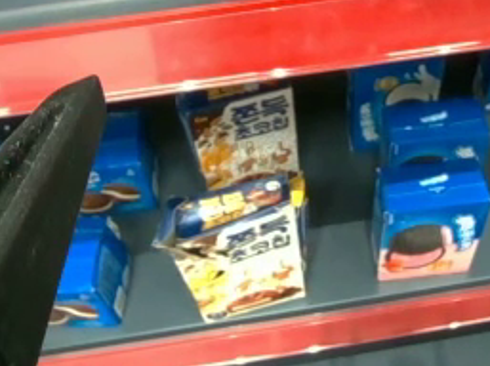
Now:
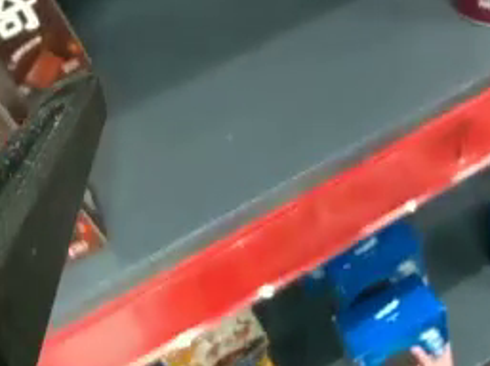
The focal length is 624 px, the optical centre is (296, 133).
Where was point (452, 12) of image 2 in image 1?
out of view
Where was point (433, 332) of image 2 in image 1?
[470, 220]
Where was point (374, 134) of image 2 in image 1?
out of view
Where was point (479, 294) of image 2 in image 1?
out of view
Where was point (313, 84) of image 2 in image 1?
out of view
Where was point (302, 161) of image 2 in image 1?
out of view
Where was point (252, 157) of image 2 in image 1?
out of view
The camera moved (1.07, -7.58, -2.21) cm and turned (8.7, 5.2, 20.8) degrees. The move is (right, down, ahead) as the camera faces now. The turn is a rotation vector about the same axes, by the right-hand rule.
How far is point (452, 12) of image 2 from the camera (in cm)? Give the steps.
In image 1: out of view, so can't triangulate
Estimated depth ≈ 40.7 cm
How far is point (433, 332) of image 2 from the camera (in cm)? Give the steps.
In image 1: (470, 220)
Lens distortion: small
Corrected for the turn = (470, 220) rotated by (-8.7, -5.2, -20.8) degrees = (451, 256)
Disparity in y = 256 - 332 = -76 px
Pixels from centre = 256 - 133 = 123 px
Depth = (focal length × move down - pixels from centre × move ahead) / disparity = (624 × (-7.58) - 123 × (-2.21)) / (-76) = (-4729.92 - (-271.83)) / (-76) = -4458.09 / (-76) = 58.7 cm
